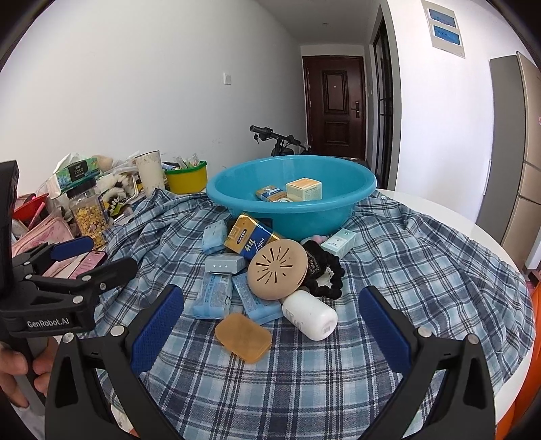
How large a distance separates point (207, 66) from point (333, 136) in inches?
133.72

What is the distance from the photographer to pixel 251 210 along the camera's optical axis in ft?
0.962

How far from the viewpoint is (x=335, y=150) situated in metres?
3.961

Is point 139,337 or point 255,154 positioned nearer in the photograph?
point 139,337

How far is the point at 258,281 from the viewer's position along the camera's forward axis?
0.792 feet

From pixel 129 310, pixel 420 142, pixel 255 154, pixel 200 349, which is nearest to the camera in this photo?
pixel 200 349

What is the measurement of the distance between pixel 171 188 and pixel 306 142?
377.7 centimetres

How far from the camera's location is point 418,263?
0.930ft

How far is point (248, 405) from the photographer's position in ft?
0.475

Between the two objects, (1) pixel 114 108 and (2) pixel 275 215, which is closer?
(2) pixel 275 215

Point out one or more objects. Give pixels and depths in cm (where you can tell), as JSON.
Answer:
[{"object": "tan round slotted case", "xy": [277, 269], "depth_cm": 24.4}, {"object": "white bottle", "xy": [309, 315], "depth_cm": 19.4}, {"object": "blue basin", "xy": [291, 206], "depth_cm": 27.9}, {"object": "yellow-and-blue pack", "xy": [252, 238], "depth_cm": 29.6}, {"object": "amber soap bar", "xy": [243, 337], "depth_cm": 20.3}, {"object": "black hair tie", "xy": [326, 271]}]

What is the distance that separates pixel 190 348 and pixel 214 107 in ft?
4.591

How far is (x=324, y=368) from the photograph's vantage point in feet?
0.575

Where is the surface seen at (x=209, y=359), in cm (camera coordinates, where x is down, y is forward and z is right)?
(14.9, 19.1, -6.7)

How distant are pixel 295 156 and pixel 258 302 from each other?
1.438ft

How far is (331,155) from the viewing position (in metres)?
4.041

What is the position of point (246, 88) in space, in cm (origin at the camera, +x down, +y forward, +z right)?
(-120.4, 151.9, -19.4)

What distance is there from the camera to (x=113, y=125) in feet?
1.910
